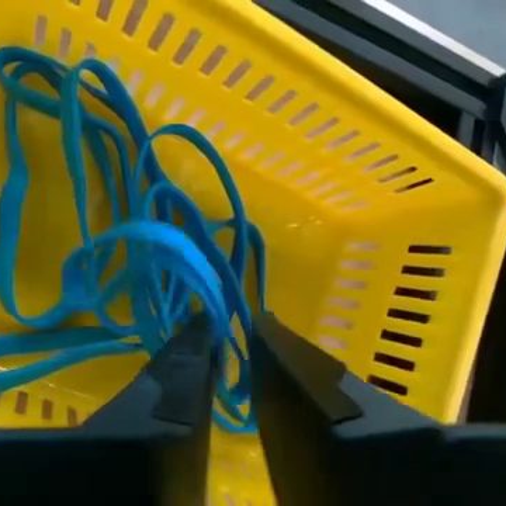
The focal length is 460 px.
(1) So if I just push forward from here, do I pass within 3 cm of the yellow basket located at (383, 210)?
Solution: No
